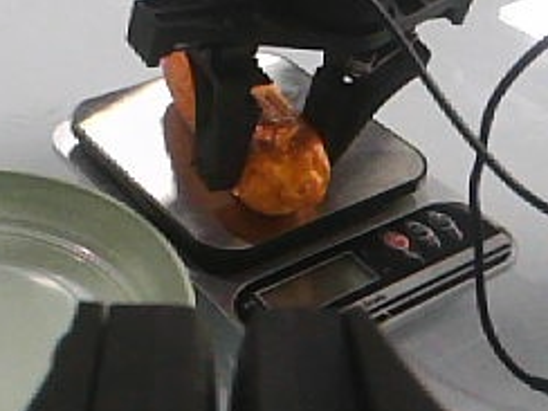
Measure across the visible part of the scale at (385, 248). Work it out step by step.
True size ≈ 20.2 cm
Opposite edges: (90, 178), (508, 261)
Size in the image = √((508 − 90)² + (261 − 178)²) = 426 px
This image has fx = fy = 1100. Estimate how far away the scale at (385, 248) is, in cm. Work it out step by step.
Depth = focal length × true size / size in the image = 1100 × 20.2 / 426 = 52.2 cm
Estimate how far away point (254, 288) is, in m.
0.47
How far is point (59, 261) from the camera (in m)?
0.50
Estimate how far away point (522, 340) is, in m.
0.49
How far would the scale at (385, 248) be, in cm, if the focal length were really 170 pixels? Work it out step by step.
Depth = focal length × true size / size in the image = 170 × 20.2 / 426 = 8.1 cm
